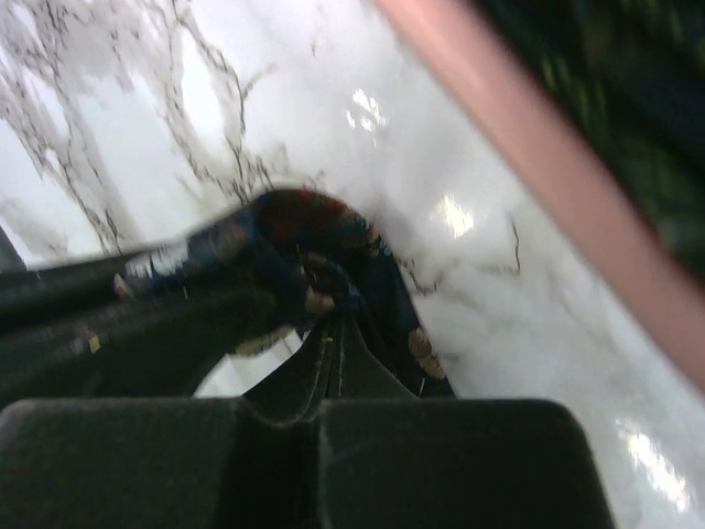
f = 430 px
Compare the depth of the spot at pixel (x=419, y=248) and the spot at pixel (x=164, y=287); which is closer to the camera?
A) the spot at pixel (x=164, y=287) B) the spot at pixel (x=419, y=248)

A

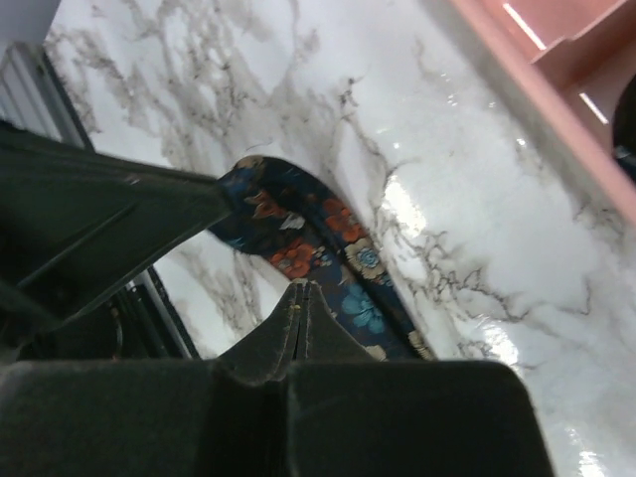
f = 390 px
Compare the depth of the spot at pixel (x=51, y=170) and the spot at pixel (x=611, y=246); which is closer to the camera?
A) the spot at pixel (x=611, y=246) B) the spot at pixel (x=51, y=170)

B

